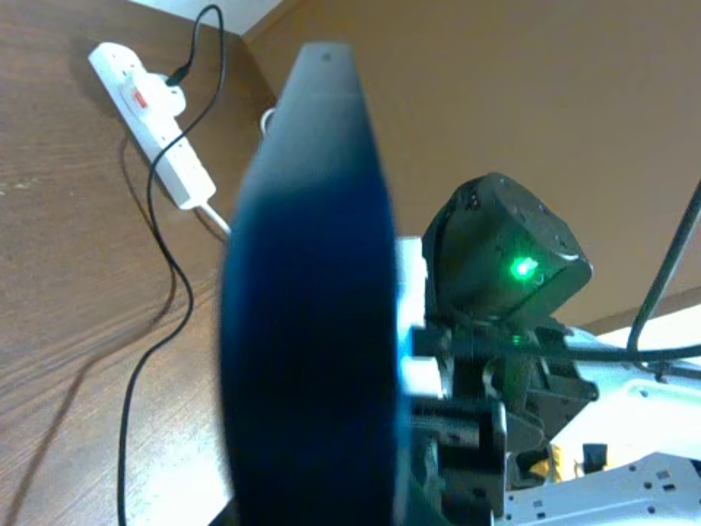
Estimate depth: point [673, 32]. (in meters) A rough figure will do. 0.71 m.
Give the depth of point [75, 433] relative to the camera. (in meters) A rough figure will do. 0.33 m.
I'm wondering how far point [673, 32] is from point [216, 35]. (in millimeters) 713 mm.
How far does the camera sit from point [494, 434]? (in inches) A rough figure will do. 7 in.
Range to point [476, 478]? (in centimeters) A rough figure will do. 16 cm.
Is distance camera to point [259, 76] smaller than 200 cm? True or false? True.
